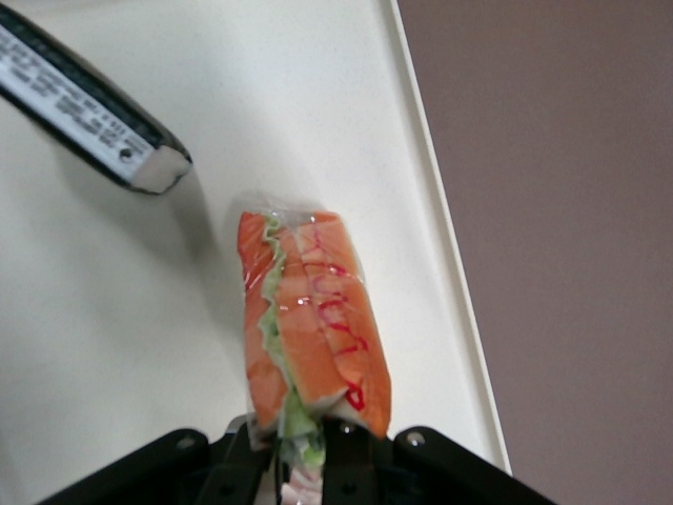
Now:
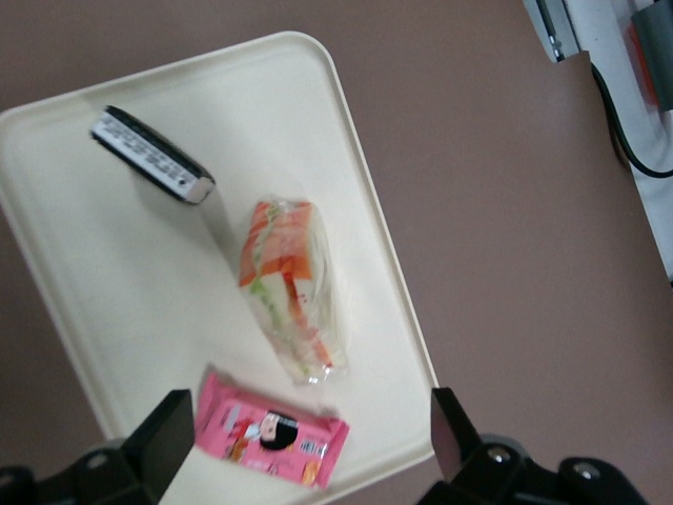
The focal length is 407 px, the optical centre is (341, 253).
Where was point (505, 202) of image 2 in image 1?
[616, 214]
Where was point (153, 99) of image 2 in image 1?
[94, 18]
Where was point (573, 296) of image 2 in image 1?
out of view
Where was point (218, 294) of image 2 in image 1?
[190, 336]
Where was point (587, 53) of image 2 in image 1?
out of view
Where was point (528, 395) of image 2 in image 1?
[626, 485]
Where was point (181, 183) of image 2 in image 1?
[124, 155]
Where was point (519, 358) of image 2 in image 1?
[618, 434]
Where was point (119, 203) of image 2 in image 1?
[32, 186]
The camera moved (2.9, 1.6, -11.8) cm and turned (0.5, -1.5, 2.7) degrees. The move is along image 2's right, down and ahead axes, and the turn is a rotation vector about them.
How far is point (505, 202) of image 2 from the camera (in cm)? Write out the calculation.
In image 1: (616, 214)
Lens distortion: small
Corrected for the turn = (616, 214) rotated by (-0.5, 1.5, -2.7) degrees = (629, 204)
Disparity in x = 629 - 505 = 124 px
Pixels from centre = 629 - 341 = 288 px
Depth = (focal length · move right - pixels from centre · move ahead) / disparity = (407 · 2.9 - 288 · (-11.8)) / 124 = (1180.3 - (-3398.4)) / 124 = 4578.7 / 124 = 36.9 cm
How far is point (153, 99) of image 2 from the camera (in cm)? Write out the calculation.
In image 1: (94, 18)
Lens distortion: small
Corrected for the turn = (94, 18) rotated by (-0.5, 1.5, -2.7) degrees = (99, 38)
Disparity in y = 38 - 99 = -61 px
Pixels from centre = 38 - 253 = -215 px
Depth = (focal length · move down - pixels from centre · move ahead) / disparity = (407 · 1.6 - (-215) · (-11.8)) / (-61) = (651.2 - 2537) / (-61) = -1885.8 / (-61) = 30.9 cm
